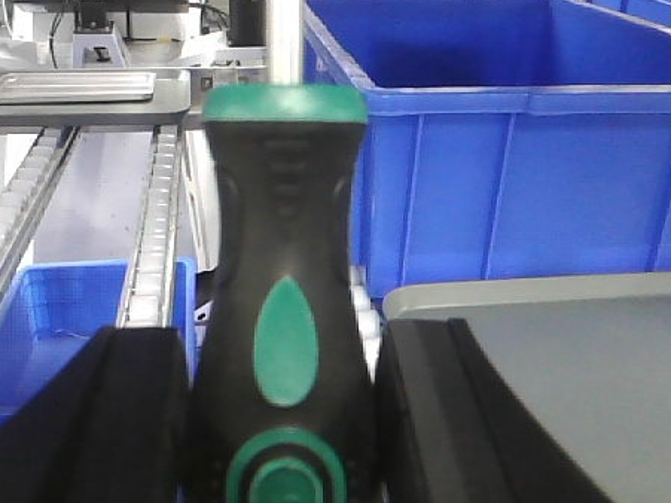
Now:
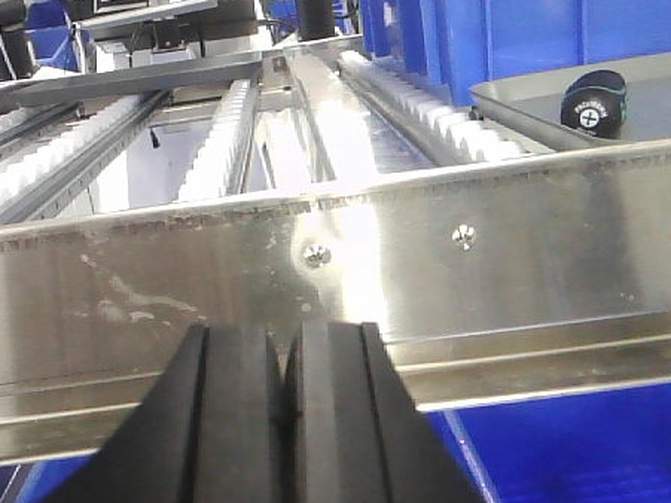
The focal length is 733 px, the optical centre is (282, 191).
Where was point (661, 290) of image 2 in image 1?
out of view
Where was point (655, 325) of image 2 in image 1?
out of view
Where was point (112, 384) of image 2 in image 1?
out of view
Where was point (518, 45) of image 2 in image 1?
[432, 255]
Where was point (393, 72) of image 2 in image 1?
hidden
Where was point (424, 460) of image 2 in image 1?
on the gripper
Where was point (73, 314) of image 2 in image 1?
out of view
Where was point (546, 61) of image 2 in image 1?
[454, 270]
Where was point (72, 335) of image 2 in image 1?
out of view
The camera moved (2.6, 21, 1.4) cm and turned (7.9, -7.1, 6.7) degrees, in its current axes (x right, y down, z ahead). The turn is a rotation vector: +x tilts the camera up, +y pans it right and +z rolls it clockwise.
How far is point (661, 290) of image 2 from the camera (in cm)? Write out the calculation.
Same point in image 1: out of view, so can't triangulate
Depth ≈ 28.8 cm
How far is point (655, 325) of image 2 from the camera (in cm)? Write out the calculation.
Same point in image 1: out of view, so can't triangulate
Depth ≈ 29.3 cm
